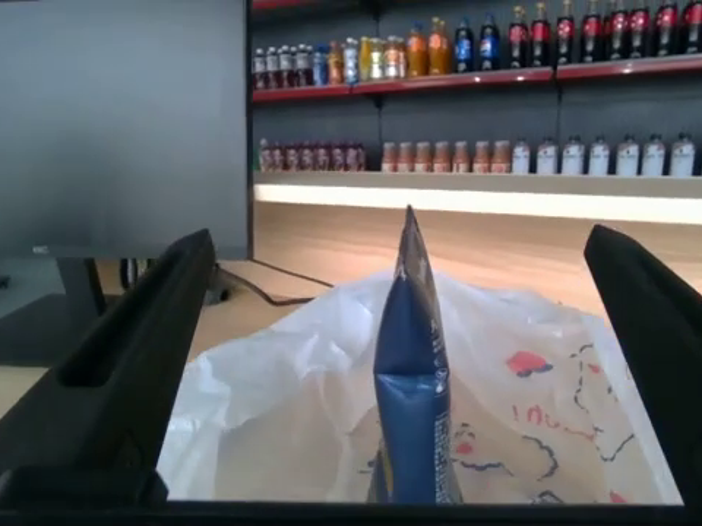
In this image, the depth of pixel <490, 459> is roughly 0.33 metres.
The camera sees pixel <56, 437> at a depth of 0.06 metres.
The camera's distance to pixel <394, 218> is greater than its distance to pixel <256, 364> by 0.32 metres.
